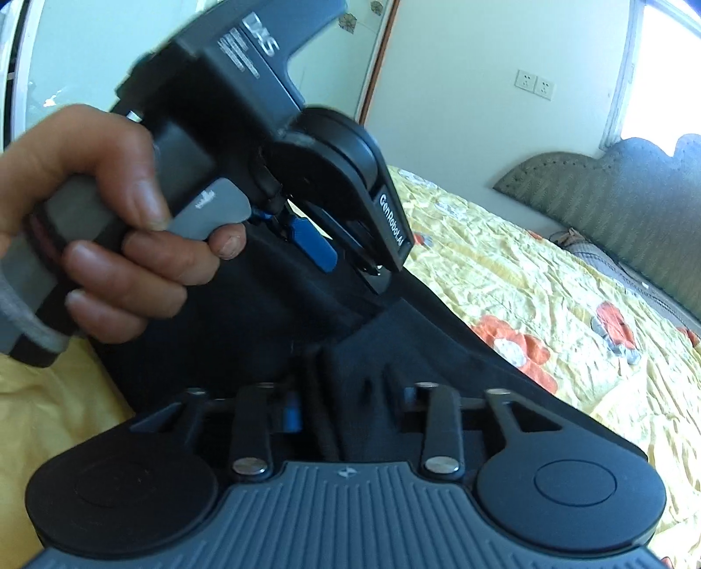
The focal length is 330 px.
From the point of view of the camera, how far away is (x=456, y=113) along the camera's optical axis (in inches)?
51.00

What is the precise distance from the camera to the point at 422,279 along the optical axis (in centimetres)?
34.7

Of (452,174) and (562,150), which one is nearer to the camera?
(562,150)

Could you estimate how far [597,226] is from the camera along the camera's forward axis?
1.054m

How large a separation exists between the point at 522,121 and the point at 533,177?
25.8cm

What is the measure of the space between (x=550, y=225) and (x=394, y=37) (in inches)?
48.02

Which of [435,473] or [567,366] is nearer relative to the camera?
[435,473]

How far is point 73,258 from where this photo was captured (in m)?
0.086

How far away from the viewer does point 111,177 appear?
0.270 ft

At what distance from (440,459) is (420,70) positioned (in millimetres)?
1724

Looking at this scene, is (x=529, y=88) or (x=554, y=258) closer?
(x=554, y=258)

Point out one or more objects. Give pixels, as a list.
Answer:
- pants (416, 333)

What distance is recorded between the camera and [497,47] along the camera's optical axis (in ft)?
3.431

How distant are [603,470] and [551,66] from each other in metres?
1.603

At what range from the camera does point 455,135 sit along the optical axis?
133.5cm

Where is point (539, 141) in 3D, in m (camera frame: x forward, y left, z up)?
(1.123, -0.813, 0.674)

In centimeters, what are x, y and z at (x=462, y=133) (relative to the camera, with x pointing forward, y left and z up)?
(131.6, -51.6, 75.9)

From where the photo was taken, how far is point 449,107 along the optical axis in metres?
1.303
